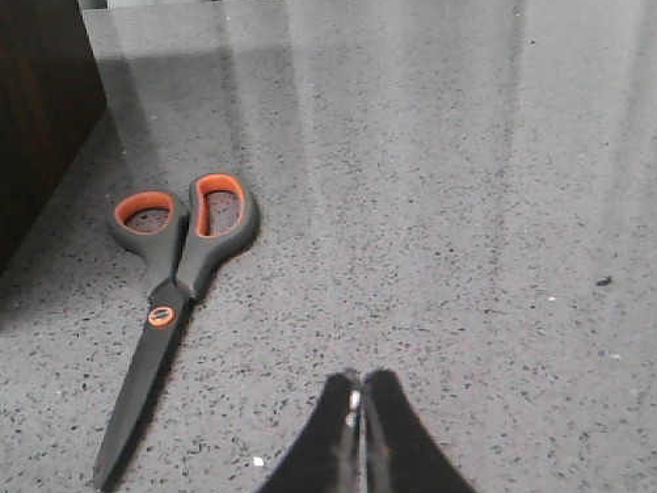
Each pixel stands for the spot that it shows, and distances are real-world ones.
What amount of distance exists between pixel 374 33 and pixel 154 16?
0.781 feet

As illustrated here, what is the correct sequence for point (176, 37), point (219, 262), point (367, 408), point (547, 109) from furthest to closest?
1. point (176, 37)
2. point (547, 109)
3. point (219, 262)
4. point (367, 408)

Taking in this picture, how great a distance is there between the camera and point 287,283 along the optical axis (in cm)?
30.7

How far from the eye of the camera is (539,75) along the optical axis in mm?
481

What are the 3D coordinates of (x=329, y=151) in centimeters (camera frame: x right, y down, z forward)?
(0.1, -6.1, 41.1)

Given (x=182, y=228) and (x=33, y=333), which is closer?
(x=33, y=333)

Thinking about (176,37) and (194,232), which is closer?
(194,232)

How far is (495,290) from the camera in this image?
0.952ft

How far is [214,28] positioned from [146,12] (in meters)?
0.100

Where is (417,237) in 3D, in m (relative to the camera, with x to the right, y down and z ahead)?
(0.046, -0.004, 0.328)

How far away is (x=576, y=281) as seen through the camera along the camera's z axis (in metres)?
0.290

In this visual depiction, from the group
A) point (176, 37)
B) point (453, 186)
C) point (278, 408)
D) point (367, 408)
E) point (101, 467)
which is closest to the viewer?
point (367, 408)

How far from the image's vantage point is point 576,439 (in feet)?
0.734

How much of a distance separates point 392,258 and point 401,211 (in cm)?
4.3

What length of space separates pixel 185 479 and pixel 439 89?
343 mm

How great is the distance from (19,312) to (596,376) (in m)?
0.254

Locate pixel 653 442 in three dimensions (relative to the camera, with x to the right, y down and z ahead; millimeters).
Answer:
(113, 68, 220)

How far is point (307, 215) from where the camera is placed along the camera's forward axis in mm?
353

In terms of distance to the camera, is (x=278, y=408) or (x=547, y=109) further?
(x=547, y=109)

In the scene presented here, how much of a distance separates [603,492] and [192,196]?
0.249 m

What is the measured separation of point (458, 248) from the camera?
31.8 cm

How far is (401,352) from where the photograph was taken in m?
0.265

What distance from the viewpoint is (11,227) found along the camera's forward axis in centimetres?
34.0
